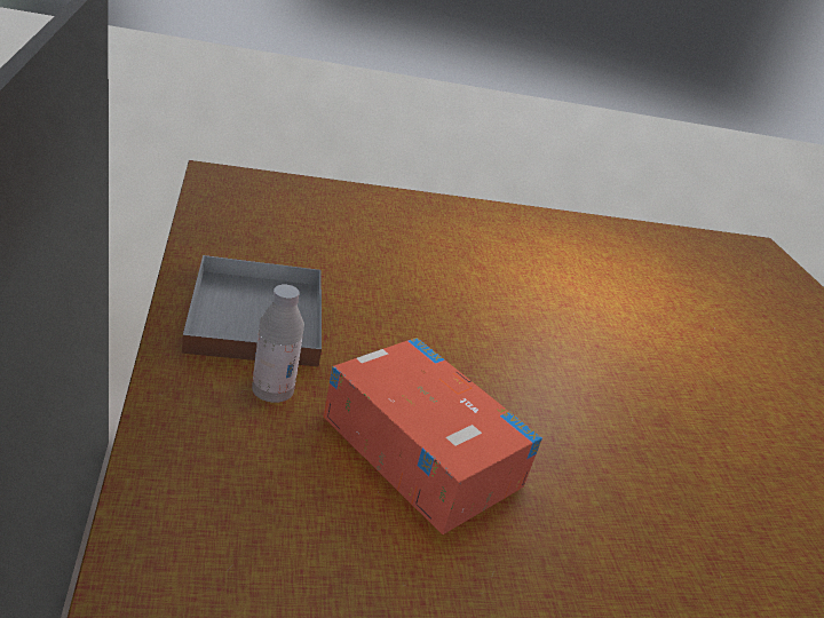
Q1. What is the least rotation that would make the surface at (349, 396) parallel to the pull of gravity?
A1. 0°

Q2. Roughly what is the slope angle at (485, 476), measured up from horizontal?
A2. 90°

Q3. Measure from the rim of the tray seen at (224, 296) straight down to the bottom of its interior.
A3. 2.7 cm

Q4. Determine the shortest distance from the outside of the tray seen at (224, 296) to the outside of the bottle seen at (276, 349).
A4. 3.0 cm

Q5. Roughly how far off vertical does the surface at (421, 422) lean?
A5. 90°

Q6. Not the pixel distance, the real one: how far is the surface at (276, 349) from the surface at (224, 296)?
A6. 25.3 cm

